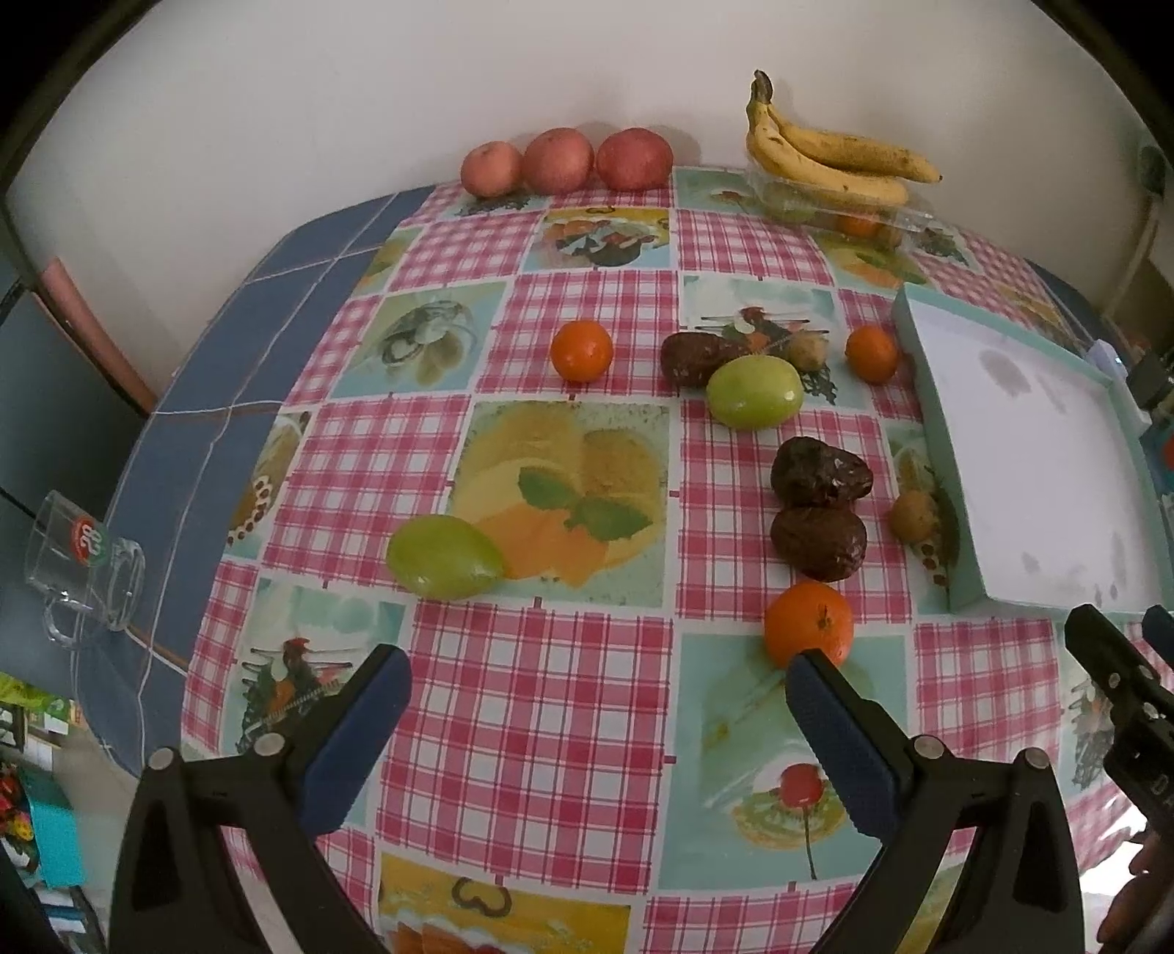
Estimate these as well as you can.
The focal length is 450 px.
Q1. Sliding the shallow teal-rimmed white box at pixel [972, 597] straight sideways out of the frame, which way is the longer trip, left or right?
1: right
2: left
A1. 2: left

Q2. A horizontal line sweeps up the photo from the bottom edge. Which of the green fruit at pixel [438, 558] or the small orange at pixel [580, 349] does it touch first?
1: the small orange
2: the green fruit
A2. 2: the green fruit

